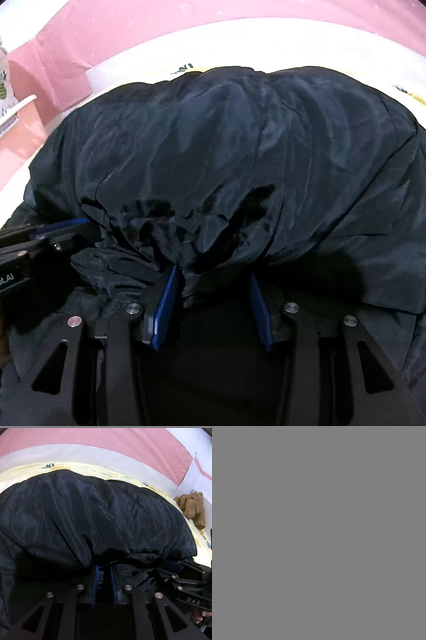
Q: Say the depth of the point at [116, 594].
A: 0.065 meters
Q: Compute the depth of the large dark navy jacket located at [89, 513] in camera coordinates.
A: 0.120 meters
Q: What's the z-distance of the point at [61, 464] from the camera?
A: 0.448 meters
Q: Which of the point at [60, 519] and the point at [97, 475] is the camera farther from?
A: the point at [97, 475]
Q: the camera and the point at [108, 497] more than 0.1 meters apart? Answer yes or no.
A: yes
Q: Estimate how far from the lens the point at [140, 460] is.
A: 0.570 meters
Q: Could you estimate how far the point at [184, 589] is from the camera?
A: 0.083 meters
